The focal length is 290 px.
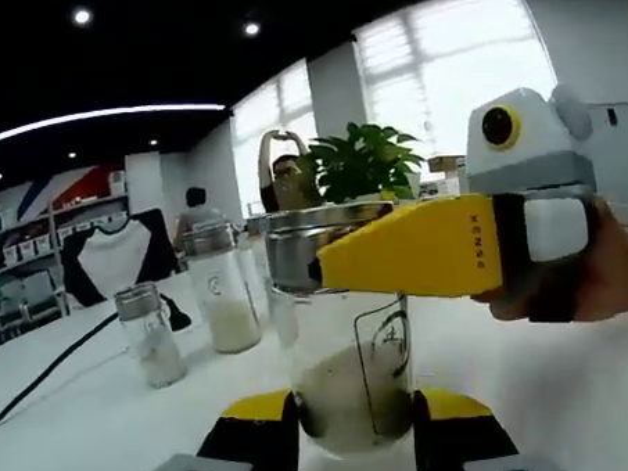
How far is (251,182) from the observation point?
4073 millimetres

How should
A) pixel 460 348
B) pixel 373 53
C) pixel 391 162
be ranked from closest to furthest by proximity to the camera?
pixel 460 348 → pixel 391 162 → pixel 373 53

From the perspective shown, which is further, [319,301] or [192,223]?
[192,223]

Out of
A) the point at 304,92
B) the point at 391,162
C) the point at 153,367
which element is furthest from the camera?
the point at 304,92

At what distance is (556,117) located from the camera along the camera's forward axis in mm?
101

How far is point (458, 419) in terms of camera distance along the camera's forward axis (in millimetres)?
69

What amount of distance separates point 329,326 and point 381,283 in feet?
0.080

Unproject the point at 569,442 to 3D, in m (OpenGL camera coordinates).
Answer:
(0.115, -0.095, -0.068)

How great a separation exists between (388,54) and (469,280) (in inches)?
114.55

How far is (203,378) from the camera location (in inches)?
8.61

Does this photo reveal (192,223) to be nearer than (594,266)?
No

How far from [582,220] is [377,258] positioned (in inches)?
3.04

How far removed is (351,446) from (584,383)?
0.480 feet

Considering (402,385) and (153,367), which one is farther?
(153,367)

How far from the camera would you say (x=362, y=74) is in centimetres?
252.8

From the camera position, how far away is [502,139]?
12.8cm

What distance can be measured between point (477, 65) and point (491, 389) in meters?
2.529

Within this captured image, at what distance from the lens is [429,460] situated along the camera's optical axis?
59 mm

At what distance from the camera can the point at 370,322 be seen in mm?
80

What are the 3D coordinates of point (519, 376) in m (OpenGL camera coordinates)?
(0.126, -0.086, -0.132)

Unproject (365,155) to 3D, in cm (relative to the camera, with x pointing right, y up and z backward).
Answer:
(14.4, 23.5, -82.1)

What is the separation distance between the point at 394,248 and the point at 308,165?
0.891 metres

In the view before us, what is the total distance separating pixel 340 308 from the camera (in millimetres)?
79
